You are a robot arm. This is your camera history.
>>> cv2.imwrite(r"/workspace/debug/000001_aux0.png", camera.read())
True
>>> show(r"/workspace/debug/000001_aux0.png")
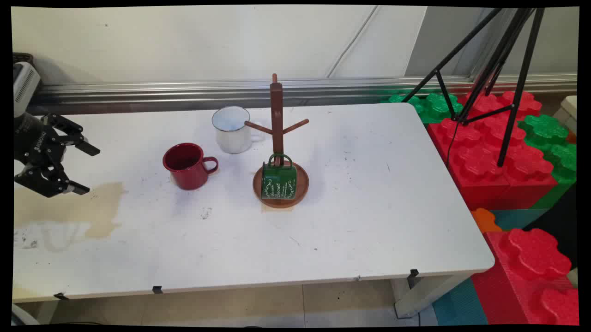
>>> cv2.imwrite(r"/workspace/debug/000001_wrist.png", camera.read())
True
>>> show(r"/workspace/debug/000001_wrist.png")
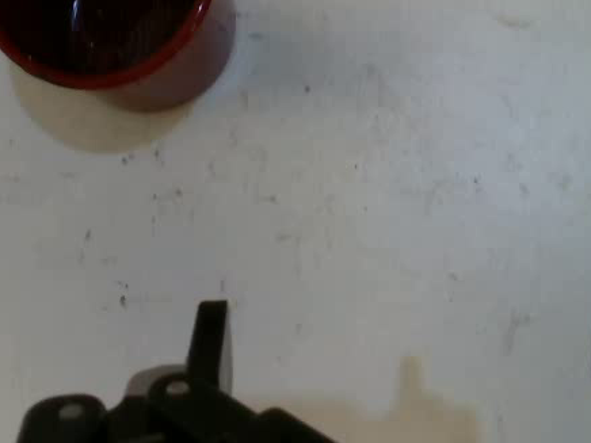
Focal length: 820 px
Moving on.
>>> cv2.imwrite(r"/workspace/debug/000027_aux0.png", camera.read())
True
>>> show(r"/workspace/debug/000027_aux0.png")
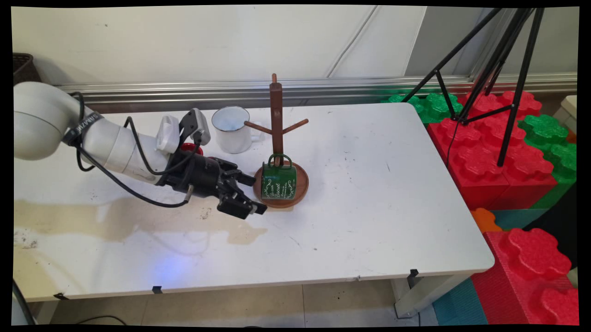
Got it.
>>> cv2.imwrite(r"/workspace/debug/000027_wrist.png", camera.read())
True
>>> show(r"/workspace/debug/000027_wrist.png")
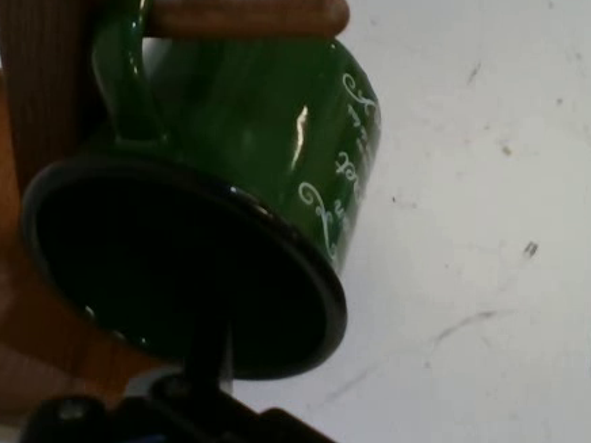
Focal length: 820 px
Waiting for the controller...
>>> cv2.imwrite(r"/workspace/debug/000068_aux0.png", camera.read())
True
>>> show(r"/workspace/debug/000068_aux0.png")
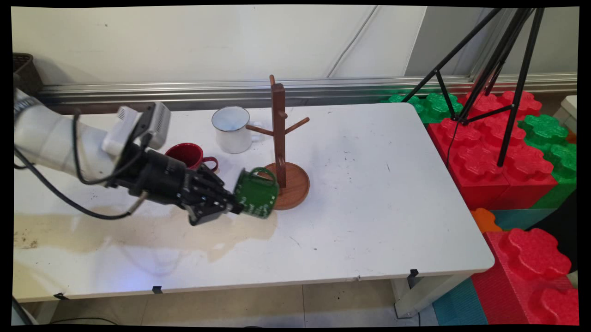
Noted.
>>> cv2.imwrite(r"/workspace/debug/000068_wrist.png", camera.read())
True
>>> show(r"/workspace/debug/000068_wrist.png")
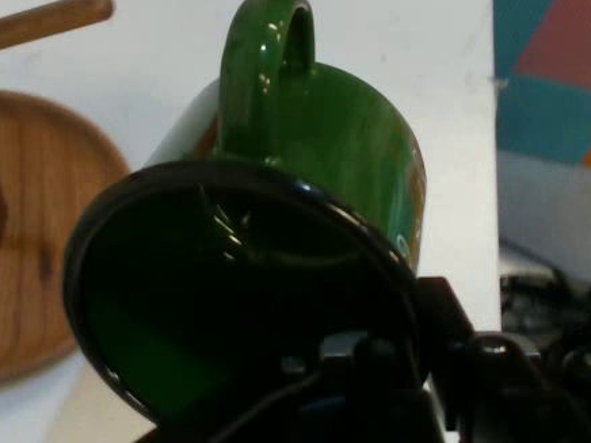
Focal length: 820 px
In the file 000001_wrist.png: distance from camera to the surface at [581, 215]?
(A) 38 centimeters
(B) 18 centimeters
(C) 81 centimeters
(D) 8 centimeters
(A)
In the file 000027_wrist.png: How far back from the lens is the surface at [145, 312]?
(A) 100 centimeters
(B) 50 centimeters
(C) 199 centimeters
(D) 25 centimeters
(D)
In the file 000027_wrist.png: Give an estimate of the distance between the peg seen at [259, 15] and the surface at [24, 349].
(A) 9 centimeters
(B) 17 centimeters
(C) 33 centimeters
(B)
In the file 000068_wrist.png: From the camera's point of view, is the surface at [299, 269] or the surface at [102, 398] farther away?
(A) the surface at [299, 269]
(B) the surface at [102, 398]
(B)
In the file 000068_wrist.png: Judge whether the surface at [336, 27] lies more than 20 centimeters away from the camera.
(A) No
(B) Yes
(B)
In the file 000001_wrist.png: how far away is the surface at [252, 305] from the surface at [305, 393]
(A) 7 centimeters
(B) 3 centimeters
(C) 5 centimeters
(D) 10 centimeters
(C)
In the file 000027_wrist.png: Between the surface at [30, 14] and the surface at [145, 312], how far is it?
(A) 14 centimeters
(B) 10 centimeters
(B)
